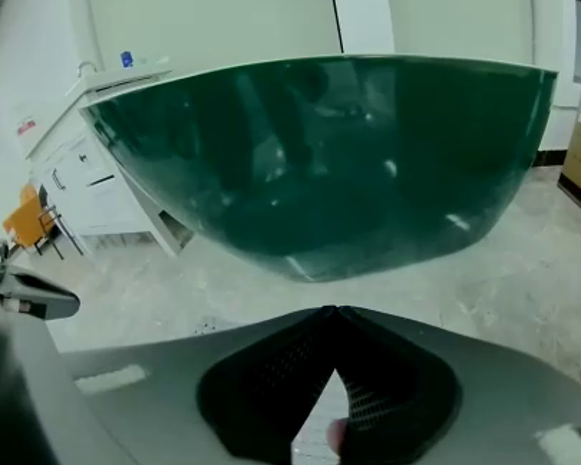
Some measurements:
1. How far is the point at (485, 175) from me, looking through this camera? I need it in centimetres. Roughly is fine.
31 cm
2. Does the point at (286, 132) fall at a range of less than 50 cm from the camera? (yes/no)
yes
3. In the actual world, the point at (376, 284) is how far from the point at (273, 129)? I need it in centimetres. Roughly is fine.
48 cm
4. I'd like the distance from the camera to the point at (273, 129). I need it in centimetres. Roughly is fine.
28 cm
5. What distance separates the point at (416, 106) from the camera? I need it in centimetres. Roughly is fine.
23 cm
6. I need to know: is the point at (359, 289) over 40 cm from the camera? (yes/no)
yes
